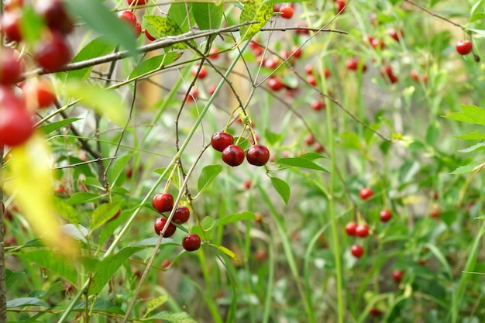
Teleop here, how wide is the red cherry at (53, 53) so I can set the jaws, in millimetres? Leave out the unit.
16
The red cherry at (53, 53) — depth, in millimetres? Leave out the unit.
351
